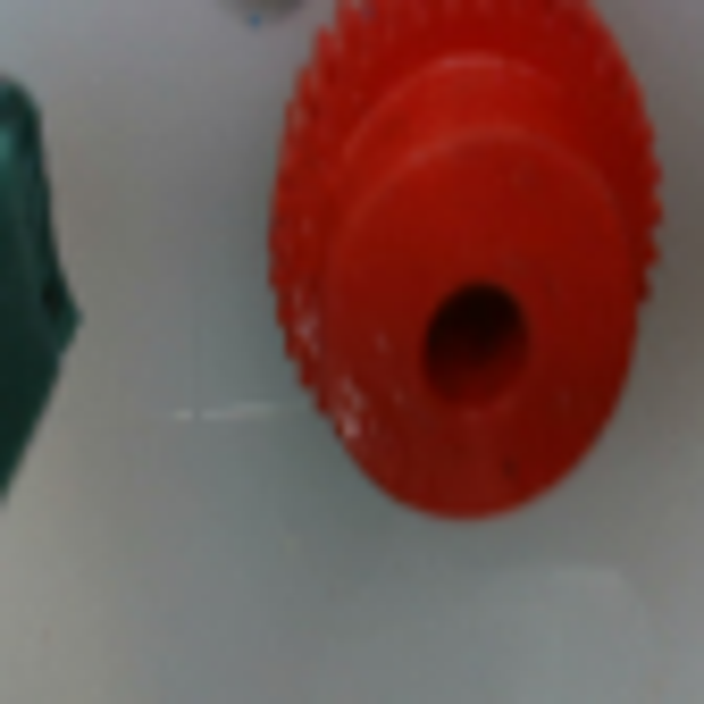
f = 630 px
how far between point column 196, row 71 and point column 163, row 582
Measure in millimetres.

329

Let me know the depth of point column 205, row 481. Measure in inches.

15.1

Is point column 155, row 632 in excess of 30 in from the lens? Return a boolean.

false

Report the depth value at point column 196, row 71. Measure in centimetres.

31.3

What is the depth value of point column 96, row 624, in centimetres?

43.7

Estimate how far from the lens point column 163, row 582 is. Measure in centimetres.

41.4

